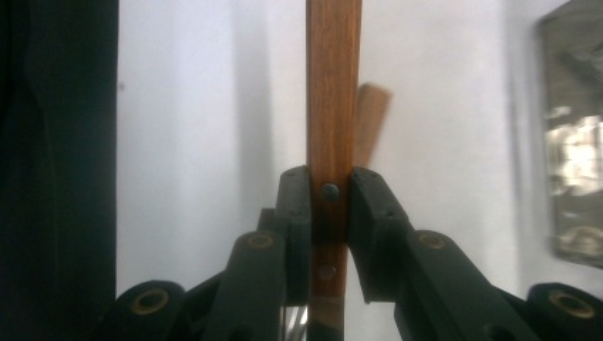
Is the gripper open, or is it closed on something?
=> Closed on a wooden handle
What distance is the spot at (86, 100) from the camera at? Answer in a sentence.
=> From the lens, the spot at (86, 100) is about 0.149 meters away.
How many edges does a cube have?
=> Twelve edges
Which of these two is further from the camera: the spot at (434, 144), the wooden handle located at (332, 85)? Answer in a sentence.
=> Of the spot at (434, 144) and the wooden handle located at (332, 85), the more distant from the viewpoint is the spot at (434, 144).
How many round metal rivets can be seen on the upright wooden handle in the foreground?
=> There are two rivets on it.
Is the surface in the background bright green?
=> No, the surface is whitish.
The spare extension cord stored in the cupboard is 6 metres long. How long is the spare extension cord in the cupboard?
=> 6 metres
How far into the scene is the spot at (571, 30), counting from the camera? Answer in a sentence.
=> Looking through the camera, the spot at (571, 30) is about 0.170 meters away.
